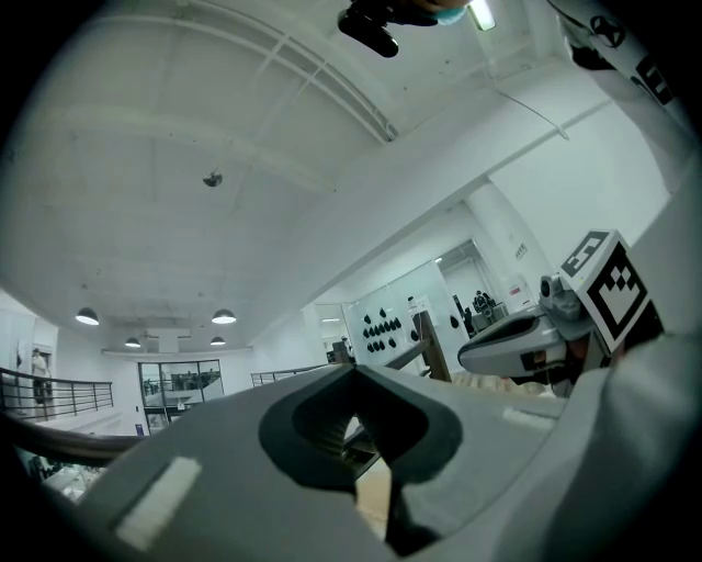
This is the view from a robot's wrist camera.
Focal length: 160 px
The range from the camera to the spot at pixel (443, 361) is 136.9 cm.
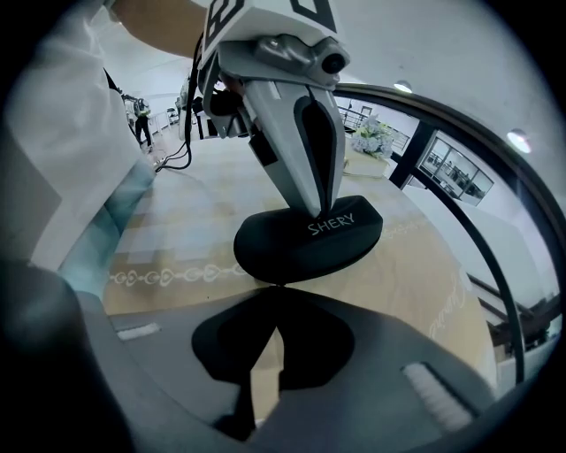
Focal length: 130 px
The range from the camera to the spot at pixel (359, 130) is 26.4 cm.
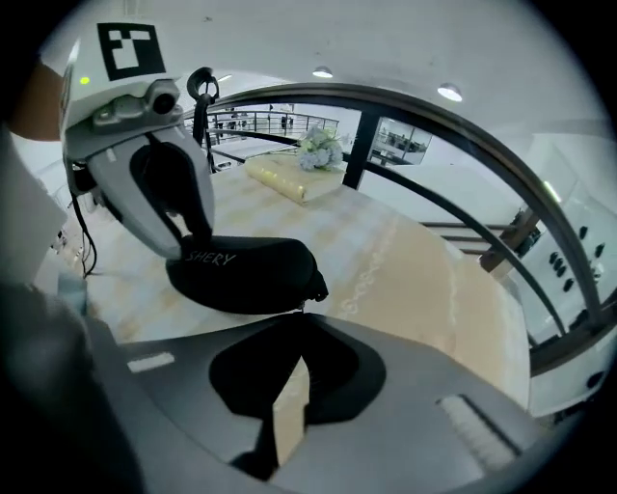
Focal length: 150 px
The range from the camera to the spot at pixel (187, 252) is 10.0 cm.
